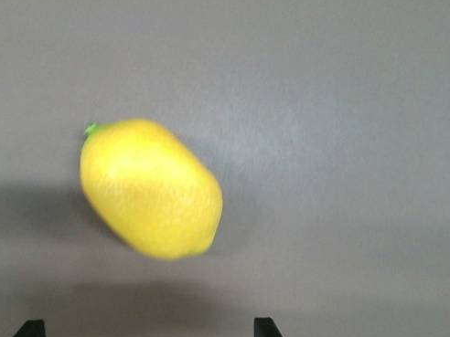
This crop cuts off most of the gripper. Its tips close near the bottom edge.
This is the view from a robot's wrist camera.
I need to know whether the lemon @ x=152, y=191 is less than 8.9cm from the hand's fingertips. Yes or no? yes
